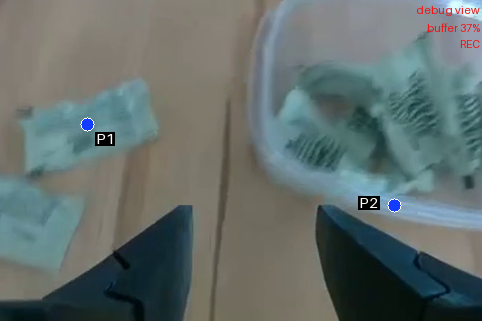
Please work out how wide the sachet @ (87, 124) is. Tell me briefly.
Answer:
Just about 2.7 centimetres.
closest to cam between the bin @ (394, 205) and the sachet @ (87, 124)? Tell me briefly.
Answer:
The bin, by the look of it.
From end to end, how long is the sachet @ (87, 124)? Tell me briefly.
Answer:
About 5.7 centimetres.
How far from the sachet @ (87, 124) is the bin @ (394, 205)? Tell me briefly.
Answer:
Straight line: 12.9 centimetres.
